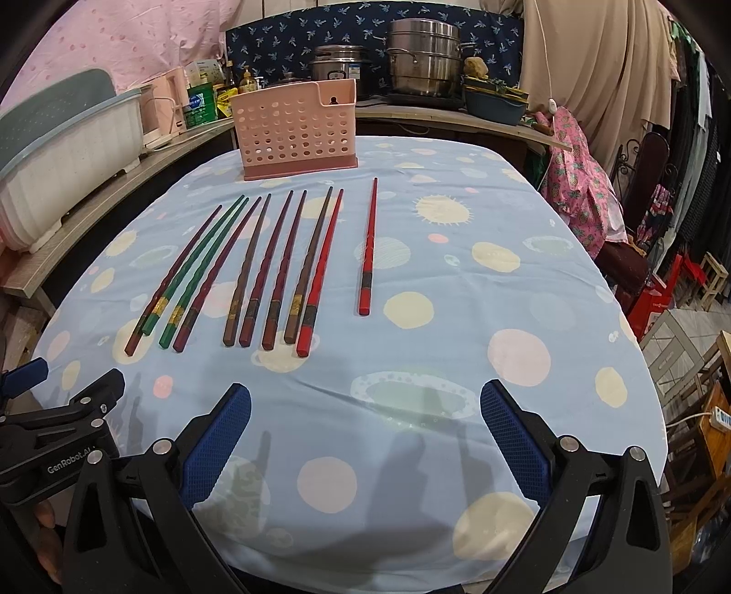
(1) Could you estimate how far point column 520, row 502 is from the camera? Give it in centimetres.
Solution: 10.5 centimetres
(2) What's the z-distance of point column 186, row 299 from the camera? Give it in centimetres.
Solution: 21.0 centimetres
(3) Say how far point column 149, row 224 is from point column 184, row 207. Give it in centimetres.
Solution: 6.6 centimetres
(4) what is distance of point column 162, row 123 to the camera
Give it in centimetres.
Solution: 54.7 centimetres
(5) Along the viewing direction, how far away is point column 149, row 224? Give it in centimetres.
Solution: 32.8 centimetres
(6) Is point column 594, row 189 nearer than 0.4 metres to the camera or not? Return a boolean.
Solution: false
